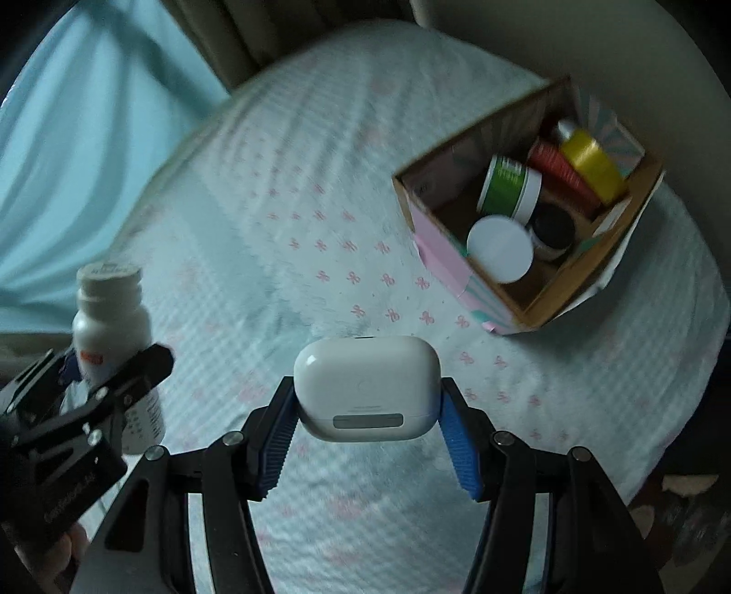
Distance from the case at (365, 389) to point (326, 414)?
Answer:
1.8 centimetres
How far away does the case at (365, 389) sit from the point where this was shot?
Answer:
9.8 centimetres
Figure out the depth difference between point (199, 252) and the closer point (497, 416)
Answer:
13.7 centimetres
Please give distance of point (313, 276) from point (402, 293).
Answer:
10.8 centimetres
